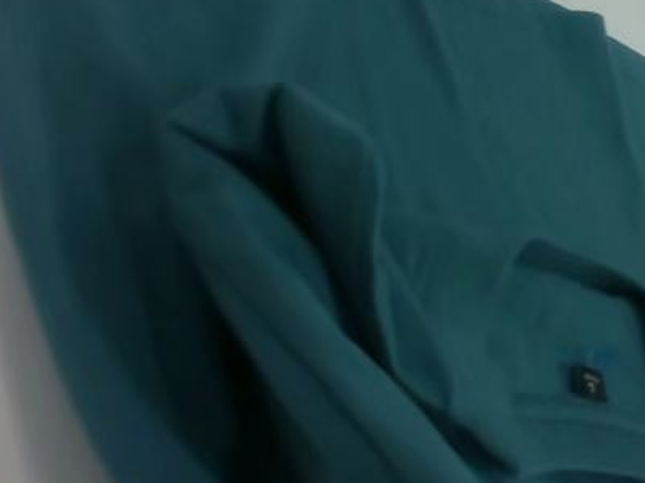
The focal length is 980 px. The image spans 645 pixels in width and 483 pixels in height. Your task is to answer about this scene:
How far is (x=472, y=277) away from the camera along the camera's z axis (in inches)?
14.02

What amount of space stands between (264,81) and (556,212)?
0.527 feet

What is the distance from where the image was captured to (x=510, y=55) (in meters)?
0.485

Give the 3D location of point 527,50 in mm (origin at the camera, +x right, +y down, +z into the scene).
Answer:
(104, -97, 500)

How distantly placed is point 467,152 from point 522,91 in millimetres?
78

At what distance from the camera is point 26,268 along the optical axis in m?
0.250

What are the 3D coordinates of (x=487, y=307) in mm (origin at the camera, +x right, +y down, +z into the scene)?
(60, 24, 356)

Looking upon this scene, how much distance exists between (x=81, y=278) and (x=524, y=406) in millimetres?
161

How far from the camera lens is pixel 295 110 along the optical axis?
0.934 feet

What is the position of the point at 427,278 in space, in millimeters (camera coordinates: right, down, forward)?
(37, 13, 342)

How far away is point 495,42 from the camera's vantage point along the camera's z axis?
48.2 cm

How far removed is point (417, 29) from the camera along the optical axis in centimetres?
44.0

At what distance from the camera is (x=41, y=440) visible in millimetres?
231

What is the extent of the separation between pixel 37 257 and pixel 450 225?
0.165 metres

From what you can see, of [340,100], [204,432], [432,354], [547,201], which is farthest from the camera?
[547,201]

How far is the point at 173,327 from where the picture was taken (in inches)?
10.47

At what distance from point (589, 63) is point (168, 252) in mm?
333

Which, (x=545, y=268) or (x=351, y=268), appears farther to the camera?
(x=545, y=268)

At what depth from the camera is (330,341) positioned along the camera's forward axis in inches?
10.33

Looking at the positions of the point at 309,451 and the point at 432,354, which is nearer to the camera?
the point at 309,451

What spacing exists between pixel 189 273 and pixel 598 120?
303 mm

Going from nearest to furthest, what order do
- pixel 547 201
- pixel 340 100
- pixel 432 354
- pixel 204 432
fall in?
1. pixel 204 432
2. pixel 432 354
3. pixel 340 100
4. pixel 547 201

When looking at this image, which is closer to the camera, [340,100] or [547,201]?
[340,100]
